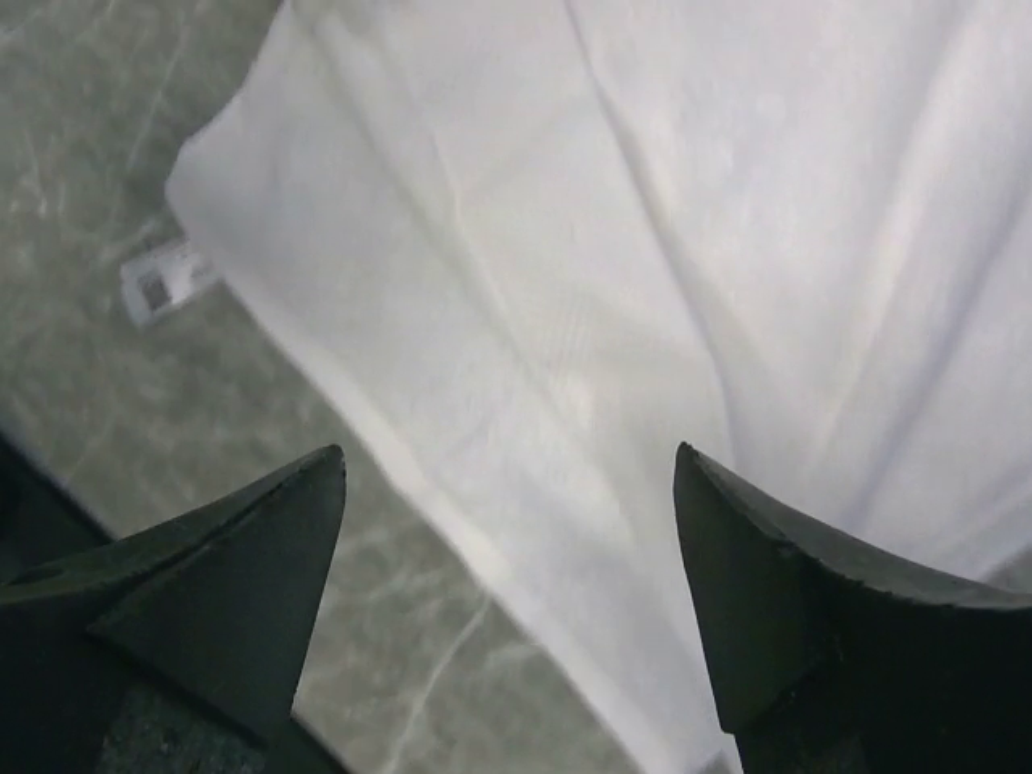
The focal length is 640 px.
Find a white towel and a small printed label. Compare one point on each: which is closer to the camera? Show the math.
White towel: pixel (560, 241), depth ≈ 28.6 cm
Small printed label: pixel (166, 278), depth ≈ 33.1 cm
Comparison: 28.6 < 33.1
Closer to the camera: white towel
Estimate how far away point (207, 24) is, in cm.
31.3
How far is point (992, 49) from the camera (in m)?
0.244
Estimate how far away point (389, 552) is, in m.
0.319
